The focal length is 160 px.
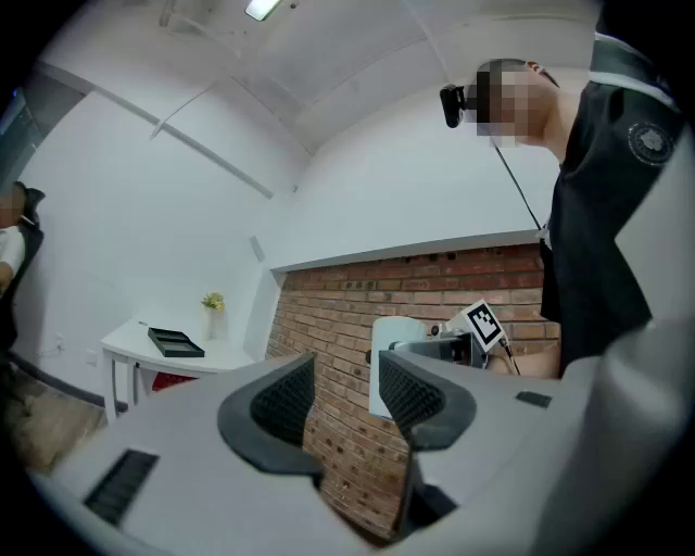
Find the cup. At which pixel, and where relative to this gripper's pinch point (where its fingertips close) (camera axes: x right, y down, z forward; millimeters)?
(389, 333), offset (45, 18, 88)

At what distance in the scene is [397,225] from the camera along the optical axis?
62.8cm

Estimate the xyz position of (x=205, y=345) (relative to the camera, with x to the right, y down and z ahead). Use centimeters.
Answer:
(-92.3, 44.5, 82.2)

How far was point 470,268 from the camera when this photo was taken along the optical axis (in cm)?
53.6

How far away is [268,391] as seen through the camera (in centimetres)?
6.5

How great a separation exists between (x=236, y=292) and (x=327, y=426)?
1139 mm

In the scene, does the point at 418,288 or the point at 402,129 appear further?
the point at 402,129

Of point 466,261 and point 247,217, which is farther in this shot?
point 247,217

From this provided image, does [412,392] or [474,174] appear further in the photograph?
[474,174]

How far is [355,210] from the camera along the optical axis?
835 millimetres

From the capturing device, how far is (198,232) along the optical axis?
950mm

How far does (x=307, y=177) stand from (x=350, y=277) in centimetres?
127.5

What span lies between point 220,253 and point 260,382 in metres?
1.42

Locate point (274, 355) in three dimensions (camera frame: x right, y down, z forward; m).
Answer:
(-0.547, 0.582, 1.093)

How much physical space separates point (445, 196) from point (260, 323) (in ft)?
4.66

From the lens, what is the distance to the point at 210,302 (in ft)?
3.00

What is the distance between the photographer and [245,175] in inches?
46.24

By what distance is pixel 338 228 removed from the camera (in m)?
0.87
